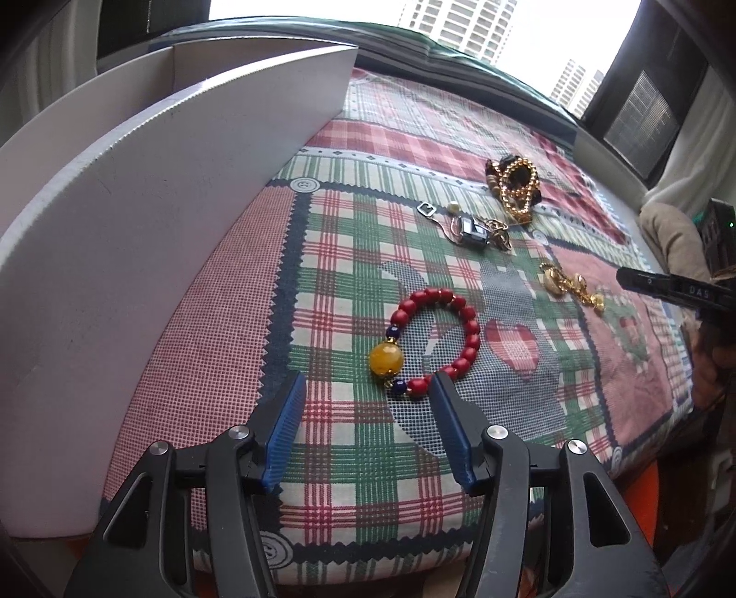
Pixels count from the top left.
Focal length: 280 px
Weighing the spot at pixel (209, 165) against the spot at pixel (511, 181) for camera distance, the nearer is the spot at pixel (209, 165).
Between the spot at pixel (462, 301) and the spot at pixel (389, 389), the one that comes first in depth is the spot at pixel (389, 389).
From the lens, the spot at pixel (204, 388) is about 112 mm away.
